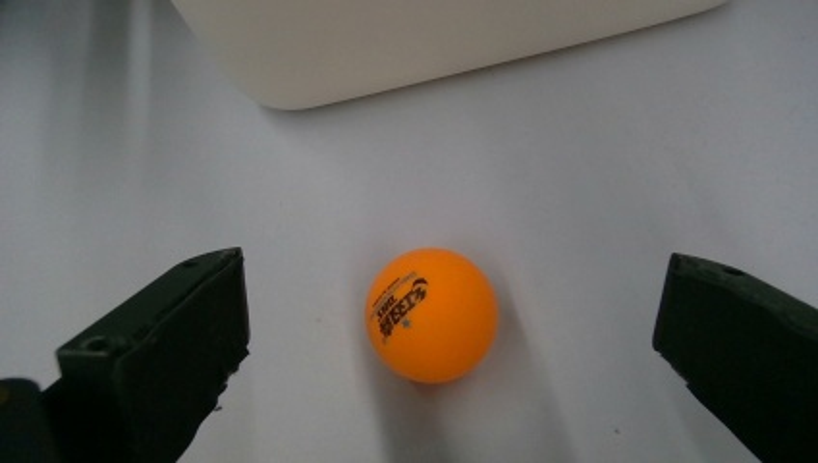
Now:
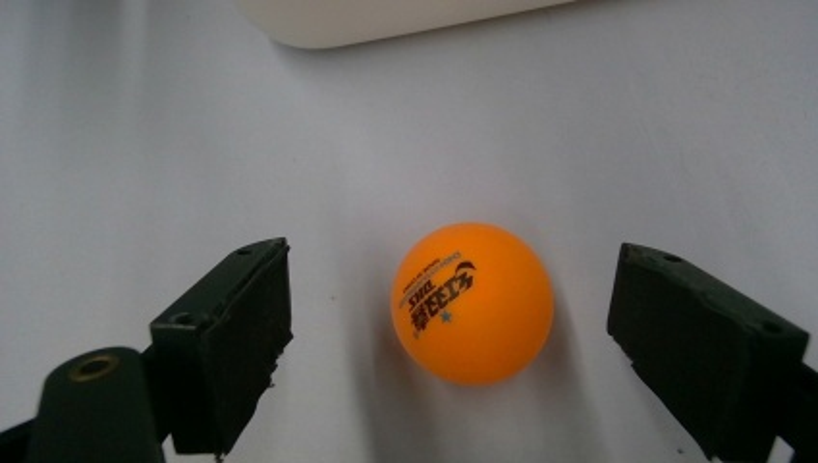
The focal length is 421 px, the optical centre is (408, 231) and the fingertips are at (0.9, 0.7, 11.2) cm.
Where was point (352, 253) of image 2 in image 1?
[331, 278]
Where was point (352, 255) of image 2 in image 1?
[331, 280]
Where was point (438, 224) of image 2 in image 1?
[406, 251]
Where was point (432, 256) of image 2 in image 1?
[394, 275]
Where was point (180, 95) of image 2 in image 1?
[179, 154]
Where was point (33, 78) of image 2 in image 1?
[50, 142]
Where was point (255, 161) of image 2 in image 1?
[245, 205]
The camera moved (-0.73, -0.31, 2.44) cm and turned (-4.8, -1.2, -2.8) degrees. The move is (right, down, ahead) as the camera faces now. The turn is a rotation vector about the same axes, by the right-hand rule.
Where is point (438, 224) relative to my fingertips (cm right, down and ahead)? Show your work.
In image 1: (406, 251)
Lens distortion: small
Without the rotation = (406, 251) rotated by (4.8, 1.2, 2.8) degrees = (415, 216)
Parallax in x = 415 − 438 = -23 px
Pixels from centre = 415 − 408 = 7 px
Depth = (focal length × move right − pixels from centre × move ahead) / parallax = (421 × (-0.73) − 7 × 2.44) / (-23) = (-307.33 − 17.08) / (-23) = -324.41 / (-23) = 14.1 cm
Right of the camera = (x − centre x) × depth / focal length = (438 − 408) × 14.1 / 421 = 1.0 cm
Down from the camera = (y − centre y) × depth / focal length = (224 − 231) × 14.1 / 421 = -0.2 cm
Offset = (right, down, depth) − fingertips = (1.0, -0.2, 14.1) − (0.9, 0.7, 11.2) = (0.1, -0.9, 2.9) cm
Between the fingers? no
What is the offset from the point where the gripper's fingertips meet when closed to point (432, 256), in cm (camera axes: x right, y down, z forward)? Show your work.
In image 1: (394, 275)
Lens distortion: small
Without the rotation = (394, 275) rotated by (4.8, 1.2, 2.8) degrees = (402, 239)
Parallax in x = 402 − 432 = -30 px
Pixels from centre = 402 − 408 = -6 px
Depth = (focal length × move right − pixels from centre × move ahead) / parallax = (421 × (-0.73) − (-6) × 2.44) / (-30) = (-307.33 − (-14.64)) / (-30) = -292.69 / (-30) = 9.8 cm
Right of the camera = (x − centre x) × depth / focal length = (432 − 408) × 9.8 / 421 = 0.6 cm
Down from the camera = (y − centre y) × depth / focal length = (256 − 231) × 9.8 / 421 = 0.6 cm
Offset = (right, down, depth) − fingertips = (0.6, 0.6, 9.8) − (0.9, 0.7, 11.2) = (-0.3, -0.1, -1.4) cm
Between the fingers? yes
